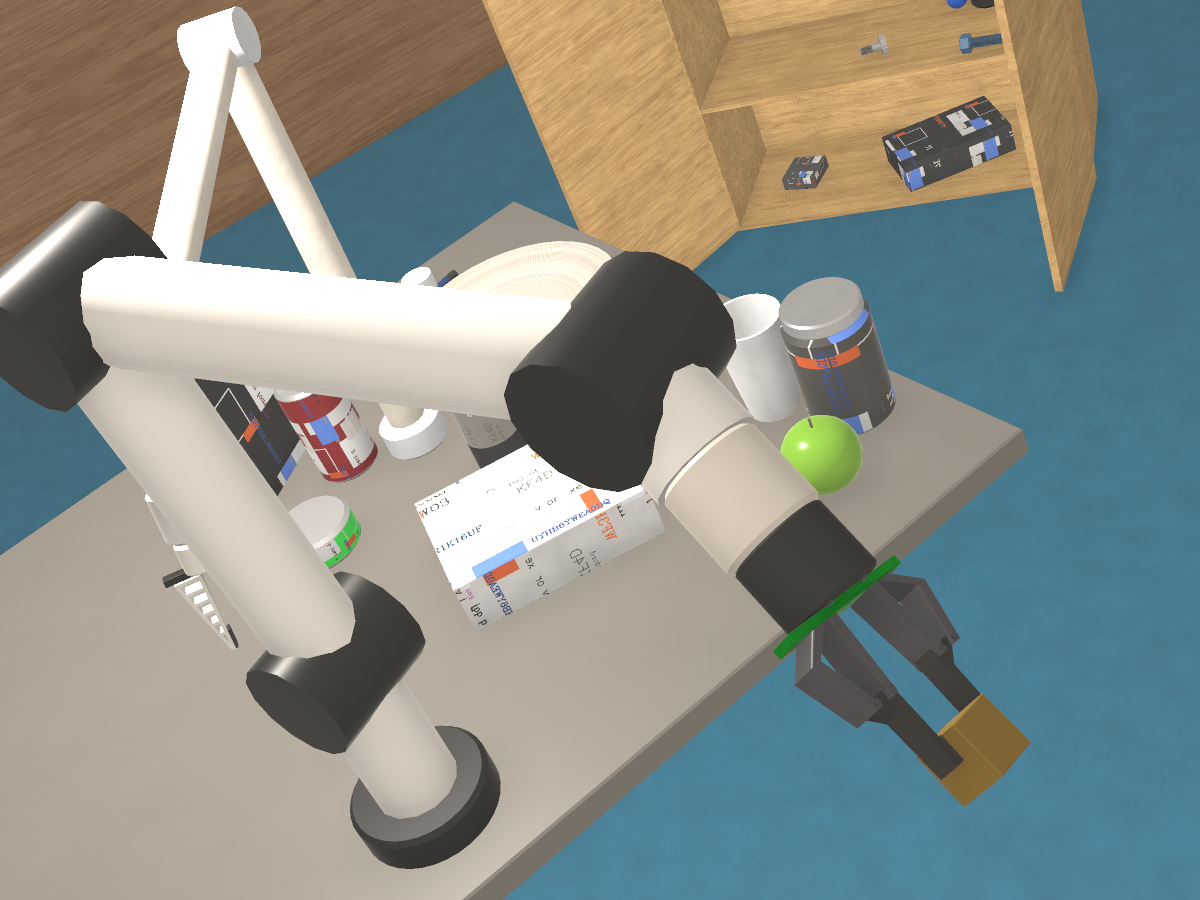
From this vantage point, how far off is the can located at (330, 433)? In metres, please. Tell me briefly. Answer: Around 1.63m.
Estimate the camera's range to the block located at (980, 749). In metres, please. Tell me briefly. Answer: Around 0.78m.
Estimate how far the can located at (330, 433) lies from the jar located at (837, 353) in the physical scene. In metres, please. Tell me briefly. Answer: Approximately 0.55m.
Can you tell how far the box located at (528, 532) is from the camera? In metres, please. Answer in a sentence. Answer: It's about 1.41m away.
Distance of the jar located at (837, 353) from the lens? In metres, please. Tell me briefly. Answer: 1.38m, roughly.
